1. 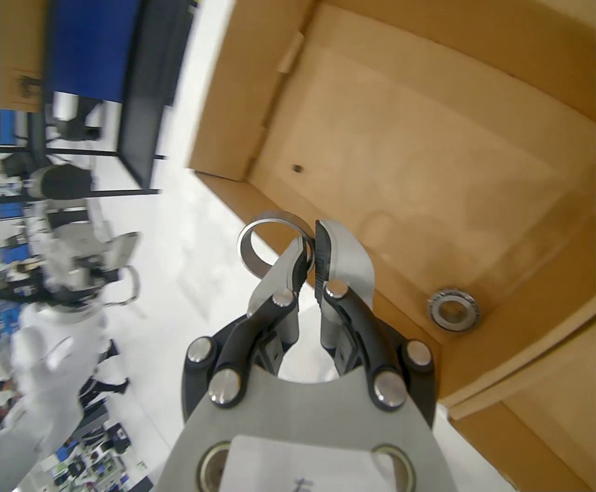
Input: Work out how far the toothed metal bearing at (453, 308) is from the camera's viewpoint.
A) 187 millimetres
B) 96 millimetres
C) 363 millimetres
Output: A) 187 millimetres
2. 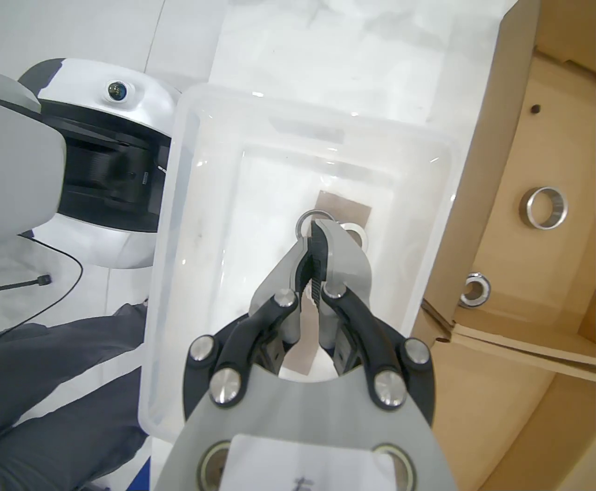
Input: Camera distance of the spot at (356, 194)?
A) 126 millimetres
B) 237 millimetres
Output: B) 237 millimetres
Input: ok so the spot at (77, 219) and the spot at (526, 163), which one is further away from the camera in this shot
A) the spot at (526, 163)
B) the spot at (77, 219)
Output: B) the spot at (77, 219)
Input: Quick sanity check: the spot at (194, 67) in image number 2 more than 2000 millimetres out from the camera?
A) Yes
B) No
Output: B) No
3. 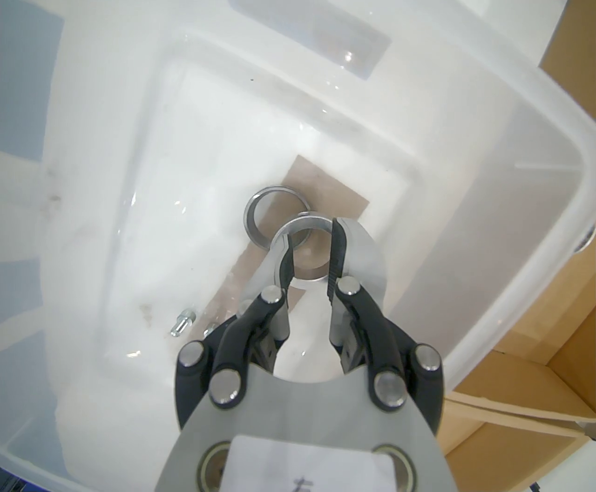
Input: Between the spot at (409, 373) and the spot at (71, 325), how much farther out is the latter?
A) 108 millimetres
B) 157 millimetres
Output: A) 108 millimetres
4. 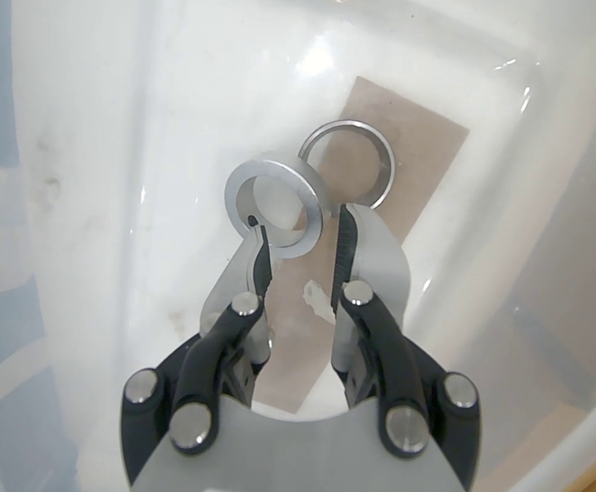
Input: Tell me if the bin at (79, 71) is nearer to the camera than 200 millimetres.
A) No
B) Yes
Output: B) Yes
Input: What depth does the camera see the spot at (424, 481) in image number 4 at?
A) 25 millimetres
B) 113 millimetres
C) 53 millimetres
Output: C) 53 millimetres
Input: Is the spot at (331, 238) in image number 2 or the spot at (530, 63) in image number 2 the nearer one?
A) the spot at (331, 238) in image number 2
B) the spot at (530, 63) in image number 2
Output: A) the spot at (331, 238) in image number 2
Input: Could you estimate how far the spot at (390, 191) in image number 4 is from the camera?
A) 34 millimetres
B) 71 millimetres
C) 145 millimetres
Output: C) 145 millimetres
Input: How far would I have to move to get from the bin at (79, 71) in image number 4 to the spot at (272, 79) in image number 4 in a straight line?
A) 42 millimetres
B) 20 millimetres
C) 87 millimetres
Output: C) 87 millimetres
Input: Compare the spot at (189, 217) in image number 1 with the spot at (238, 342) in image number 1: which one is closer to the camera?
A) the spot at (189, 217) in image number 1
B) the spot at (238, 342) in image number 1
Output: B) the spot at (238, 342) in image number 1
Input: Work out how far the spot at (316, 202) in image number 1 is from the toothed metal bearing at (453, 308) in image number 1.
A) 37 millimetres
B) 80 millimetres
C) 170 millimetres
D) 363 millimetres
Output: C) 170 millimetres
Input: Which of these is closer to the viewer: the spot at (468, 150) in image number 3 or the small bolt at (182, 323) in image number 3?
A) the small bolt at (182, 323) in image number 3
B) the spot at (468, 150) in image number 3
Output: B) the spot at (468, 150) in image number 3
